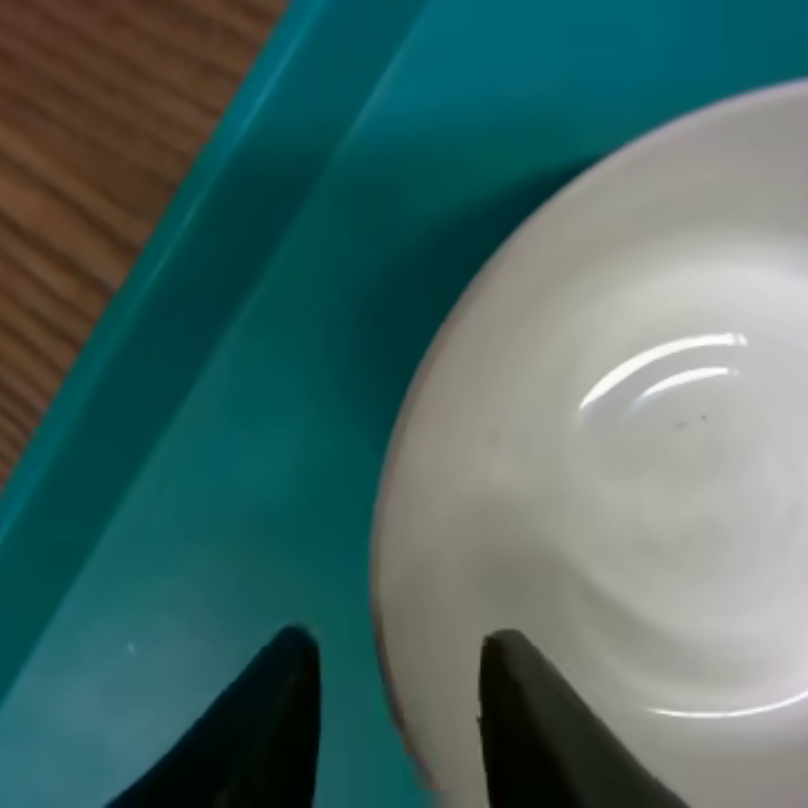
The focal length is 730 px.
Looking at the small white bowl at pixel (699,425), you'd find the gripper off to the left in this shot.
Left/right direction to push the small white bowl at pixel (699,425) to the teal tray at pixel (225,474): left.
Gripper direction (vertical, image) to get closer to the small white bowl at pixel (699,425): up.
